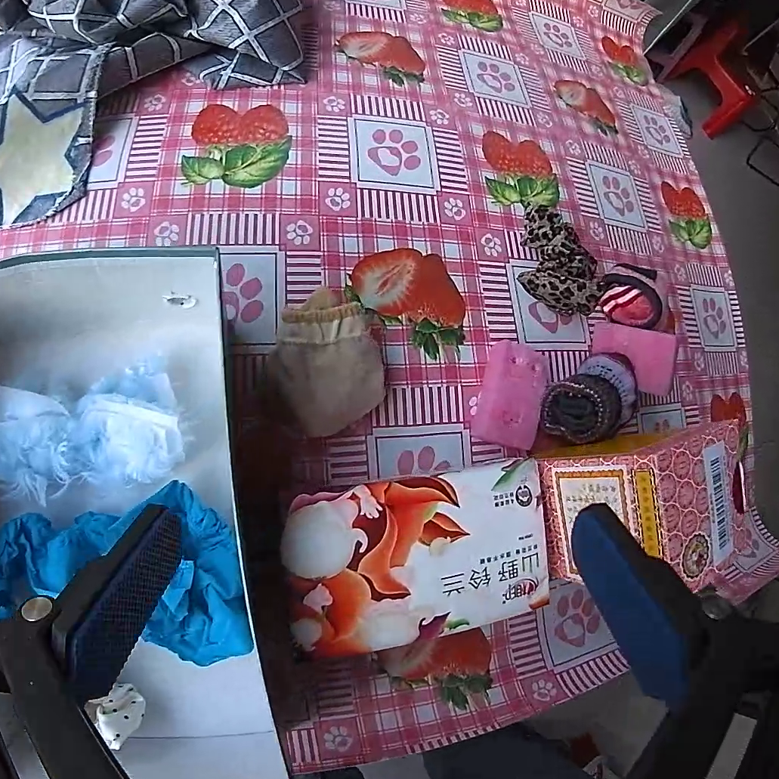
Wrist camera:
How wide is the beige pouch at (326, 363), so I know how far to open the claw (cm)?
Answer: 6.4 cm
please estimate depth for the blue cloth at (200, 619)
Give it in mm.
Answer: 199 mm
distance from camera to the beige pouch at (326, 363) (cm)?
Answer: 26.1 cm
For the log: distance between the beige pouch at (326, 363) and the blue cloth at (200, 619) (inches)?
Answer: 6.1 in
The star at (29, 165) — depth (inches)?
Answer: 9.8 in
